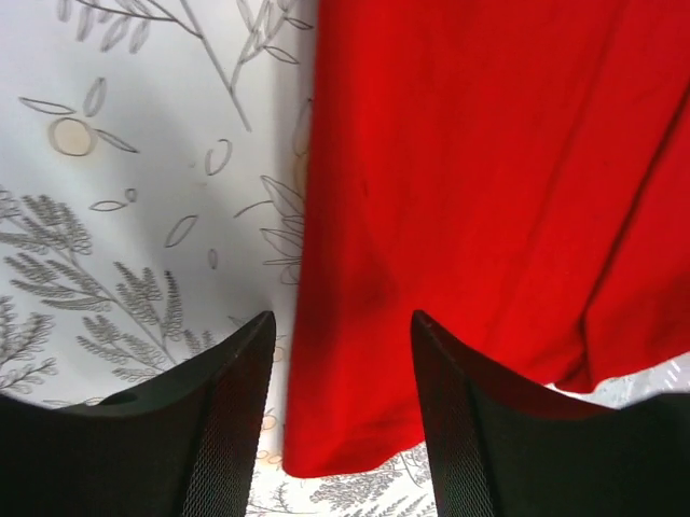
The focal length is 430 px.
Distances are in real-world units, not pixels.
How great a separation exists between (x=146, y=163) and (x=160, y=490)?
7.9 cm

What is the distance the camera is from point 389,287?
15.6cm

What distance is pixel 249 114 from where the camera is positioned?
0.11m

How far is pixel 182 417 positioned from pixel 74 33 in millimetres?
83

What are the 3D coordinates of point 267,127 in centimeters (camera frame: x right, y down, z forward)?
(-2.1, -3.6, 11.3)

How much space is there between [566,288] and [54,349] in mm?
206

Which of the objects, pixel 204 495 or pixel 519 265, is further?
pixel 519 265

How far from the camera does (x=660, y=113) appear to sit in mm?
157

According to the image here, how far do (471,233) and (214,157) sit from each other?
3.71 inches

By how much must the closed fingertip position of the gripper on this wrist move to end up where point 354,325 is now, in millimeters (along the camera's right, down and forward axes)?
(5, 4, 10)

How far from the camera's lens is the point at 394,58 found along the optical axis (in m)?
0.11

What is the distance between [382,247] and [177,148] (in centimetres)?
7.0

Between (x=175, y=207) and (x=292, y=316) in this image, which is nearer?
(x=175, y=207)

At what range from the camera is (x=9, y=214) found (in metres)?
0.10

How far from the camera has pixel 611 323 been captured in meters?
0.22

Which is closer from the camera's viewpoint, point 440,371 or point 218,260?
point 440,371

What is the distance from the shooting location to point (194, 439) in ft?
0.22

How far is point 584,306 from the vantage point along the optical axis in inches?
8.32

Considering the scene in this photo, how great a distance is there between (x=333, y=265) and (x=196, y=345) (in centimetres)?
5.6

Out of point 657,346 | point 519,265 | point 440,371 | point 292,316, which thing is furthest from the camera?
point 657,346

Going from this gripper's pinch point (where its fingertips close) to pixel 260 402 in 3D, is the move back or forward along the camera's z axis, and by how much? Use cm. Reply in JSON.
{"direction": "back", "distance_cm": 3.4}

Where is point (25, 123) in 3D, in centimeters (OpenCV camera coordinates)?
(-7.2, -3.2, 9.4)

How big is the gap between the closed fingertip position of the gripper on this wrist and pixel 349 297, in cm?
0.8

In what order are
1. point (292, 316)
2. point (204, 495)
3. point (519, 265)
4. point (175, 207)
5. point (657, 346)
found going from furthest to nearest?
point (657, 346)
point (519, 265)
point (292, 316)
point (175, 207)
point (204, 495)

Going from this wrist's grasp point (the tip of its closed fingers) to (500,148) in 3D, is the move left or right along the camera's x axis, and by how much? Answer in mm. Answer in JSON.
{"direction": "right", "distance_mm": 52}

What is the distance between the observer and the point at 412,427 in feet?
0.69

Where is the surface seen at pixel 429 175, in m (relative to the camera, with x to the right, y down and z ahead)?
(0.027, -0.028, 0.134)
